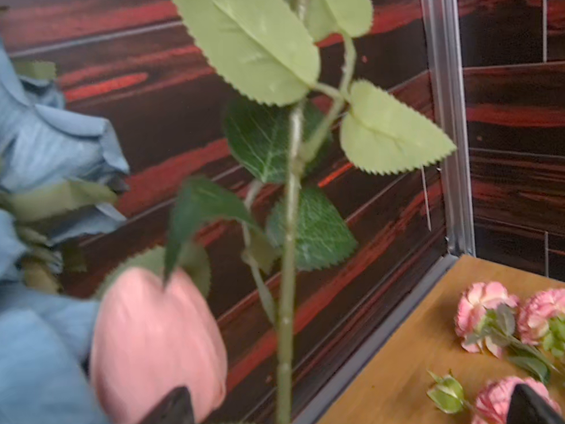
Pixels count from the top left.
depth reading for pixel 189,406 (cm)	10.0
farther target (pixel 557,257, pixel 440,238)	pixel 440,238
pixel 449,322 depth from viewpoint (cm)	45.9
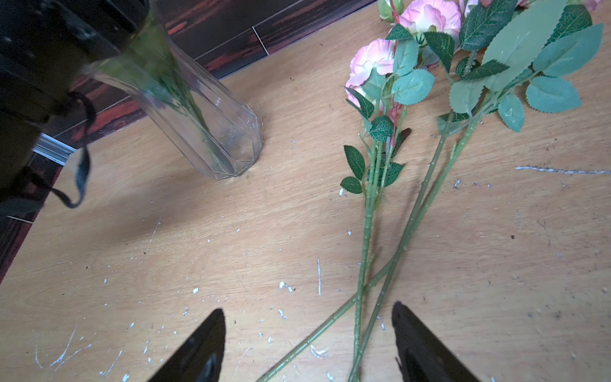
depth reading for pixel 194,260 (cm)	29.6
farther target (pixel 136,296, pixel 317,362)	pixel 136,296
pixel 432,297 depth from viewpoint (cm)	18.2
